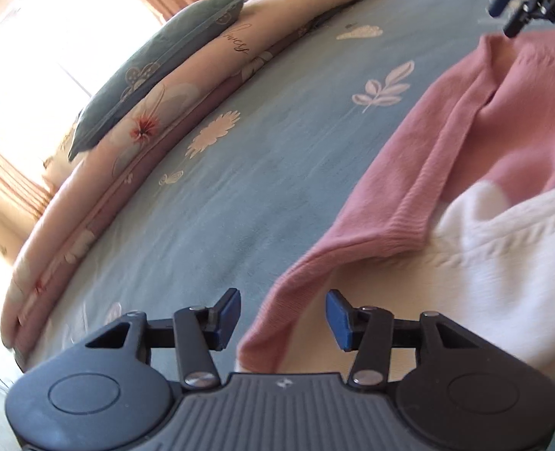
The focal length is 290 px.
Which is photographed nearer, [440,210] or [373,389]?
[373,389]

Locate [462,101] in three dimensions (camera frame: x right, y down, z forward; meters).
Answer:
(0.164, -0.112, 0.198)

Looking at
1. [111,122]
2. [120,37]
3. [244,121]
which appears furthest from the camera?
[120,37]

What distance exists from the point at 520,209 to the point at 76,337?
26.55 inches

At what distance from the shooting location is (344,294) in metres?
0.184

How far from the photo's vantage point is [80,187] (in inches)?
25.25

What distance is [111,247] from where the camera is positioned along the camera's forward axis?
58.1 cm

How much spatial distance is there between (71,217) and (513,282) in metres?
0.899

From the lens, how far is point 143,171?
696 mm

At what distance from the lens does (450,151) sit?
193 mm

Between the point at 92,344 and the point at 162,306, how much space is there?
27.7cm

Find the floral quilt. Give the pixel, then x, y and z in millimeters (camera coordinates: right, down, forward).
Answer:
(196,81), at (-210, -368, 643)

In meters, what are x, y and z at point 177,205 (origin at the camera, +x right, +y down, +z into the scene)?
(-0.170, -0.034, 0.466)

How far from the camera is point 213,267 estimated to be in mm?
307

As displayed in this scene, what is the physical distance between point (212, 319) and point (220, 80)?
0.723 metres

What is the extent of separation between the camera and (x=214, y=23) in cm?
64.7

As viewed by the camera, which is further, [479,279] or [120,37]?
[120,37]

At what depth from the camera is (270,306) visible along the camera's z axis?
17.4cm
